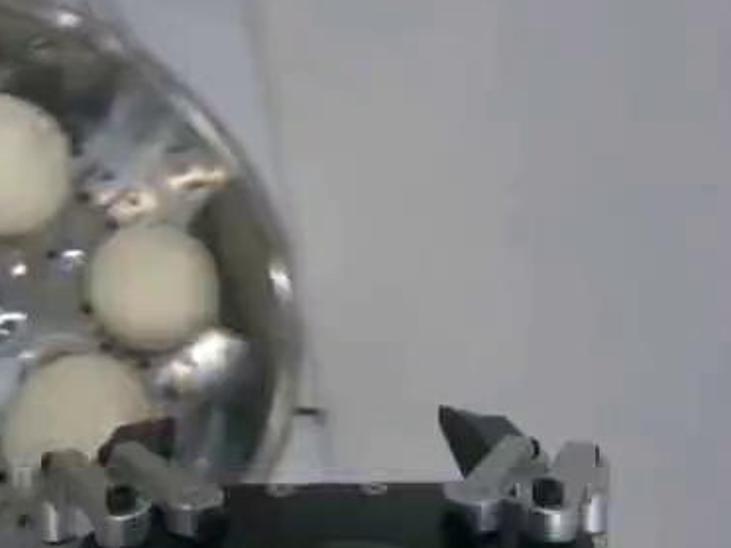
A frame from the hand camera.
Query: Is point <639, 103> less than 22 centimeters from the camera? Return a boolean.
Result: false
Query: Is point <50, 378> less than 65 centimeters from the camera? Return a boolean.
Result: true
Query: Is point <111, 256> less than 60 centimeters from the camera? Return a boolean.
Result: true
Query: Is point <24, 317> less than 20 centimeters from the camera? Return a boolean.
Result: false
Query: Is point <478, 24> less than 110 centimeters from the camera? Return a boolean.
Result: true
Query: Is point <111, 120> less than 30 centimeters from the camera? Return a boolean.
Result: false
